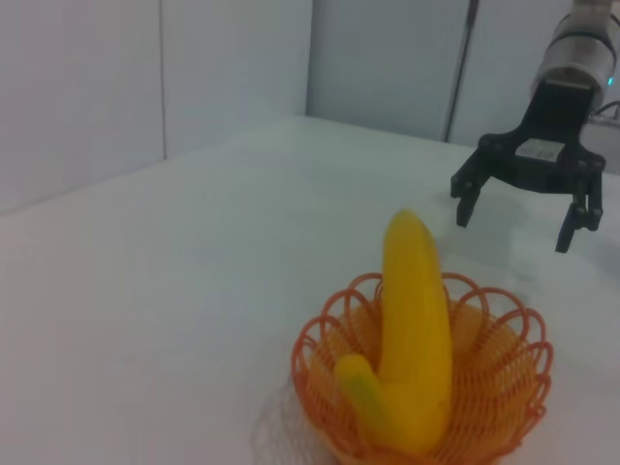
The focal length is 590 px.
Find the distance between the point at column 230, row 238 and the camera.
564 millimeters

Give an estimate of the distance between the point at column 68, row 222 and the point at column 145, row 368.
251 millimeters

closest to cam between the point at column 304, row 176 and the point at column 384, row 22?
the point at column 304, row 176

Which sits in front relative to the camera, the point at column 145, row 368 or the point at column 235, row 450?
the point at column 235, row 450

Report the depth value at the point at column 68, row 222.
575 millimeters

